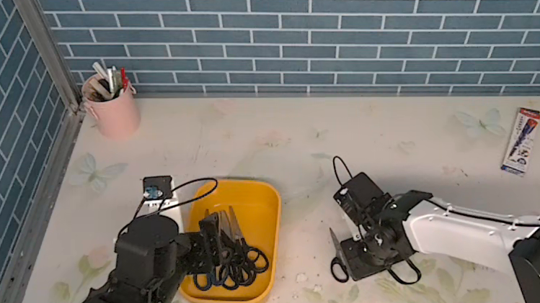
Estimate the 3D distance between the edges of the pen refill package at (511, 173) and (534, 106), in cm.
19.1
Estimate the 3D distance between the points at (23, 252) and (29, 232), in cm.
4.8
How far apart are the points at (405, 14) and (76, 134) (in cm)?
76.2
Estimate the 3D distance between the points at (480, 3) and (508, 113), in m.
0.277
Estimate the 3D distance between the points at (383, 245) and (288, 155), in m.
0.444
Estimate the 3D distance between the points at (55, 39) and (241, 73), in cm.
40.3
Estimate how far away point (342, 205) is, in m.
0.804
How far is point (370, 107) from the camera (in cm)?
122.6
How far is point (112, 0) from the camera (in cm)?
107.0
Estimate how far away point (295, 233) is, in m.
1.018
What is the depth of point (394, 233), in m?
0.709
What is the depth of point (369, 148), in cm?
114.4
